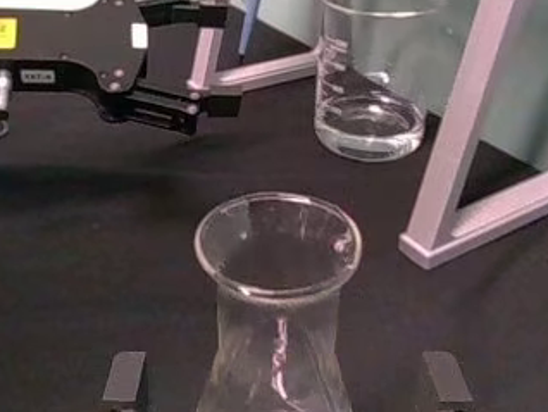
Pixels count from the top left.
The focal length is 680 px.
Q: Find the real distance, not the image one, between the spot at pixel (x=85, y=49) and the spot at pixel (x=185, y=119). (in cm) Number only.
A: 6.8
Q: Depth to the flask at (x=274, y=399), please. (in cm) Number only.
A: 19.8
Q: Depth reading at the spot at pixel (x=85, y=49)? (in cm) Number only.
A: 36.0
Q: Which object has the greater depth, the spot at pixel (x=381, y=31) or the spot at pixel (x=505, y=57)?
A: spot at pixel (x=381, y=31)
Q: Depth-wise, the spot at pixel (x=155, y=299) or the spot at pixel (x=276, y=250): which comes first?
A: spot at pixel (x=276, y=250)
Q: The spot at pixel (x=330, y=69) and the spot at pixel (x=185, y=119): which of them is farther from the lens?
A: spot at pixel (x=330, y=69)
